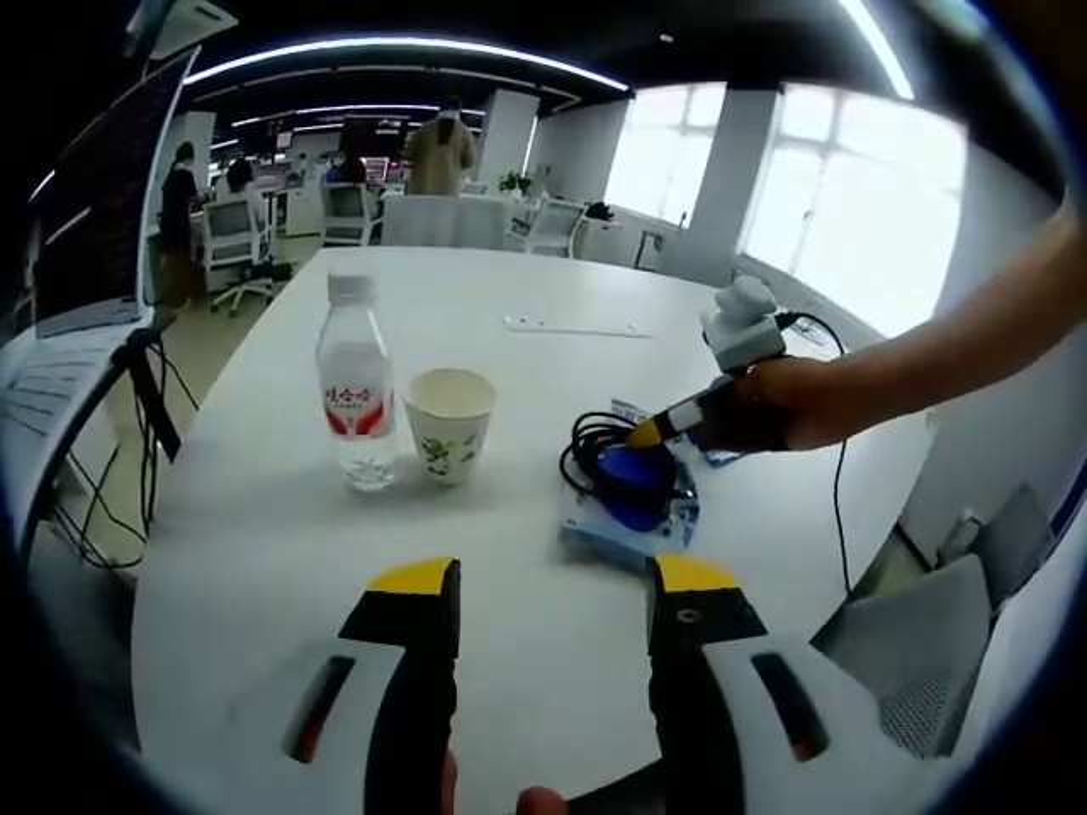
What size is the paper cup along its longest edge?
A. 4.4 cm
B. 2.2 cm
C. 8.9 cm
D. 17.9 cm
C

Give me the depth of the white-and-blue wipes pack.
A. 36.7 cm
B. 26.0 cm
B

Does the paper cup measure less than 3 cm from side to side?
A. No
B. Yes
A

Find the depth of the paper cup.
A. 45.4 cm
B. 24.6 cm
B

